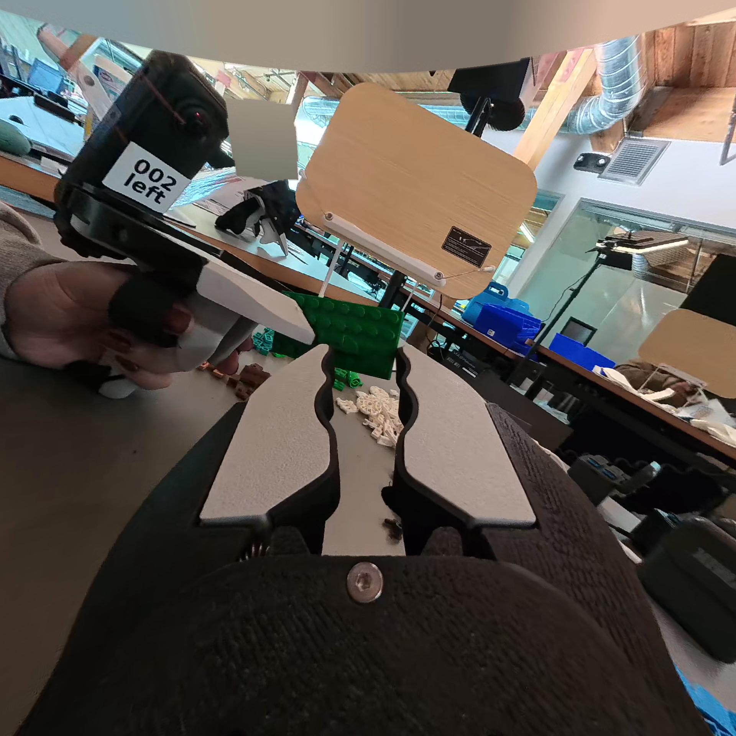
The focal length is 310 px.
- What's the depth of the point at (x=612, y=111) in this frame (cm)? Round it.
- It's roughly 241 centimeters from the lens.
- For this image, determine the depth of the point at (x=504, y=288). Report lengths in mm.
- That's 2040 millimeters.
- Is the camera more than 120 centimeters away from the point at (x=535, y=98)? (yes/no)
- yes
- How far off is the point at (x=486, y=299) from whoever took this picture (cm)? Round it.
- Looks like 211 centimeters.
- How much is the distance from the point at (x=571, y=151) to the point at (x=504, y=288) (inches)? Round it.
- That's roughly 108 inches.
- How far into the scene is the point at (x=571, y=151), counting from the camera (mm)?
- That's 3449 millimeters.
